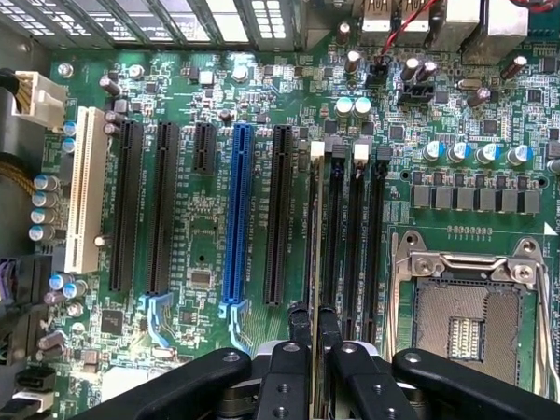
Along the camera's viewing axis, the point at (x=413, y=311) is 7 inches out.
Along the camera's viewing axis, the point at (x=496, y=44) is 7 inches out.
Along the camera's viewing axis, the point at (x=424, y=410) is 4 inches out.
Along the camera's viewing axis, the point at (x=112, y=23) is 7 inches out.
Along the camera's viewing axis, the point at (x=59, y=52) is 8 inches out.
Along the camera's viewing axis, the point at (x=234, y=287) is 7 inches out.
